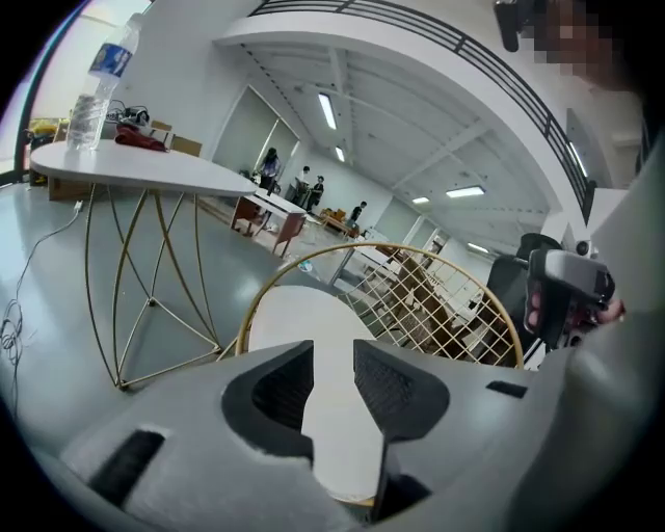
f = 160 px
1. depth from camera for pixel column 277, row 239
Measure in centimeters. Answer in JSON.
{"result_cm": 143}
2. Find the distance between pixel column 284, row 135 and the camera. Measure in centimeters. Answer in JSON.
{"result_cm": 411}
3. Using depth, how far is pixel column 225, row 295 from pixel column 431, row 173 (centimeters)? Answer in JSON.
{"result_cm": 446}
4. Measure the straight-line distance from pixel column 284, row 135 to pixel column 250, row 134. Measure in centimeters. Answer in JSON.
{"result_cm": 158}
